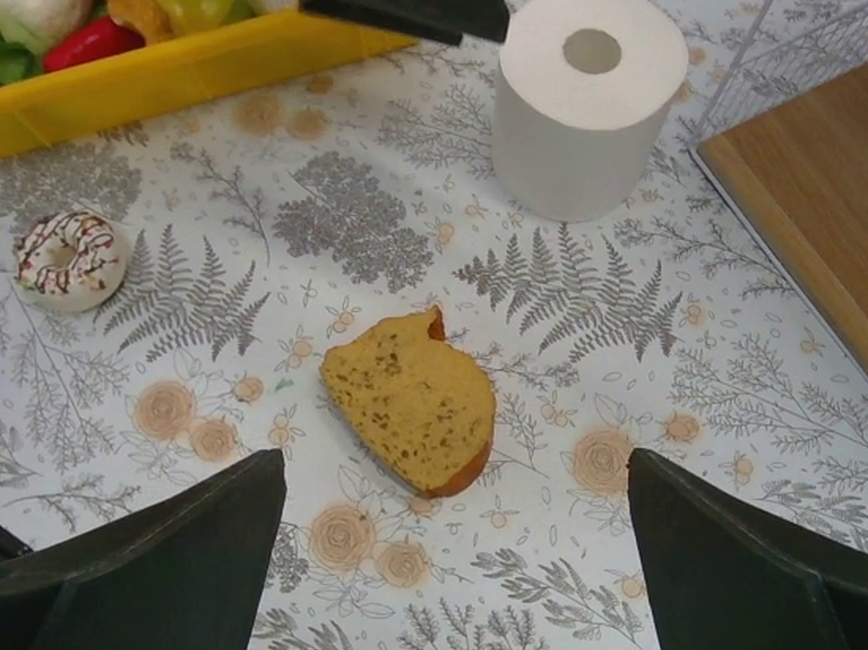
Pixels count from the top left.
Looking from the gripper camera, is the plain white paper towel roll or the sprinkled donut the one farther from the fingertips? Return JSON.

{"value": "sprinkled donut"}

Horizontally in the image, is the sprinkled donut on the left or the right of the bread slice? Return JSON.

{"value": "left"}

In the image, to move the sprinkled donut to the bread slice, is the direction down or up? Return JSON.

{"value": "down"}

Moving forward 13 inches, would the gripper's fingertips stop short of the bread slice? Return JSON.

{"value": false}

